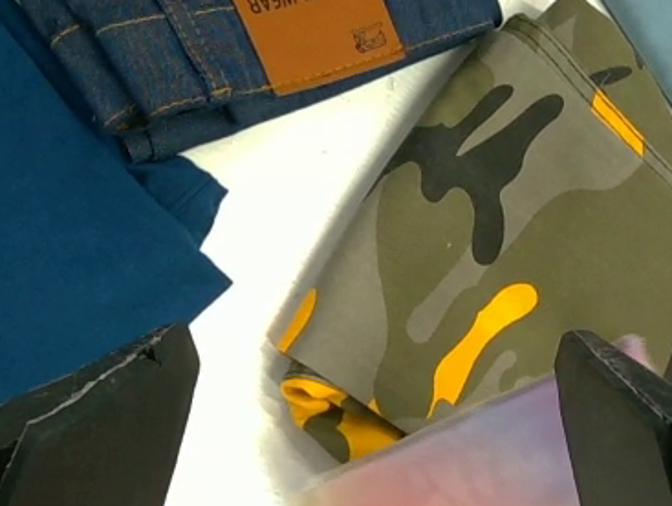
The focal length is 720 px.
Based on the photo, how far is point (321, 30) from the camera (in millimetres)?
321

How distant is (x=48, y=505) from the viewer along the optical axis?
0.093 m

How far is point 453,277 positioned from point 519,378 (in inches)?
2.50

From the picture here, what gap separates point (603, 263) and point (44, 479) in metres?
0.325

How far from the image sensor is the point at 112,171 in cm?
29.8

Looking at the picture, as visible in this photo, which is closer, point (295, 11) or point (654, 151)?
point (295, 11)

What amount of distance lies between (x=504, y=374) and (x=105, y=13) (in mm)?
243

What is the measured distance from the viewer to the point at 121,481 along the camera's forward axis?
0.116m

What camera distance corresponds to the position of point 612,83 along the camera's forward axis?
367 millimetres

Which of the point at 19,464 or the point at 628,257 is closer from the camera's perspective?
the point at 19,464

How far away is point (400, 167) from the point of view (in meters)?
0.343

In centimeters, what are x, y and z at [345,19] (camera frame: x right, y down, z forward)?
(0.5, -10.5, 32.5)

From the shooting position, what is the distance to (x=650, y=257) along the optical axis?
0.370 m

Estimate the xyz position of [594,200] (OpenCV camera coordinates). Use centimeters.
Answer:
(13.3, -2.7, 36.1)

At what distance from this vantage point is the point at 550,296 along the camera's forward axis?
362mm

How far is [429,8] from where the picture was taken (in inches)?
13.17

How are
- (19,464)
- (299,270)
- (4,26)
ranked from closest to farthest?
(19,464) < (4,26) < (299,270)

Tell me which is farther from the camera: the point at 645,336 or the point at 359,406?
the point at 645,336

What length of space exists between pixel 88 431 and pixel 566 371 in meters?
0.086

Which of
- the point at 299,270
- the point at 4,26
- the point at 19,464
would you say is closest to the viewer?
the point at 19,464

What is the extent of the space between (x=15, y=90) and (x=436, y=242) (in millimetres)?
191

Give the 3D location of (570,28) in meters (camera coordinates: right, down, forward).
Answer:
(0.122, -0.117, 0.366)

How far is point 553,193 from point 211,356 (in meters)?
0.186
